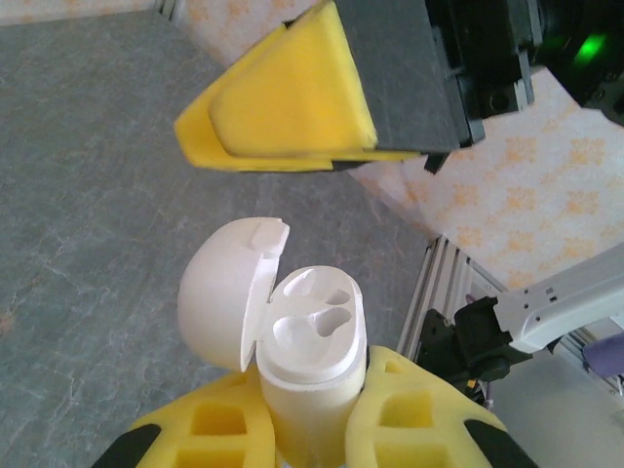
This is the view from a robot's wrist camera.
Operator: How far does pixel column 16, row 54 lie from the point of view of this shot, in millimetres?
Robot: I'd estimate 503 mm.
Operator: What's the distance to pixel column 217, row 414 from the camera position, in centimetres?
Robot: 7.0 cm from the camera.
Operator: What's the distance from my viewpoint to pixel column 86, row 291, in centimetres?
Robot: It's 37.9 cm away.
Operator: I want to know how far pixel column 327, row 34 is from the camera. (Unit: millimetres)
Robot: Depth: 84 mm.
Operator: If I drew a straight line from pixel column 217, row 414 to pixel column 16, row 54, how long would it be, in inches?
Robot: Roughly 24.8 in.
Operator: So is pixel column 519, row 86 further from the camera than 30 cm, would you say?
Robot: no
